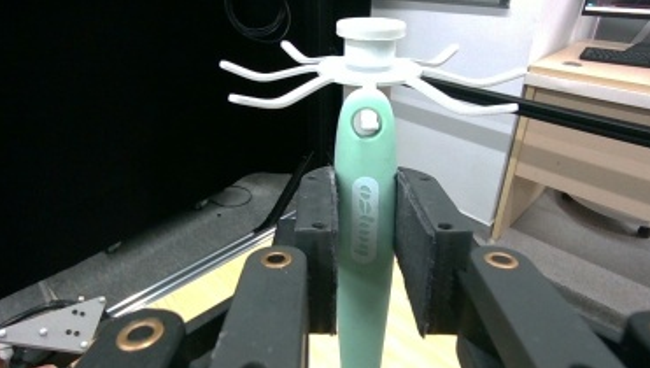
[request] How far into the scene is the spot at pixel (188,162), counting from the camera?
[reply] It's roughly 63.1 in from the lens.
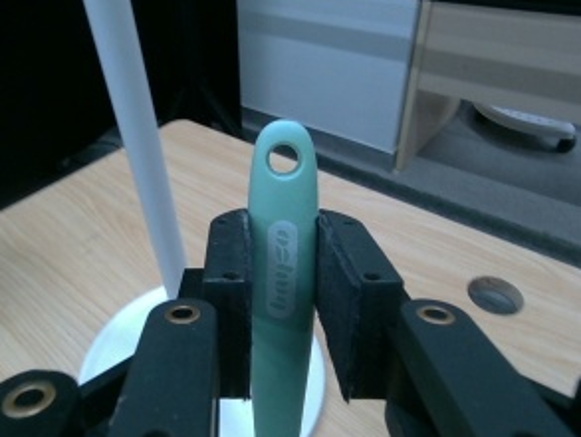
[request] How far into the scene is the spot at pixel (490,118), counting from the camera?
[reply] It's roughly 74.1 in from the lens.
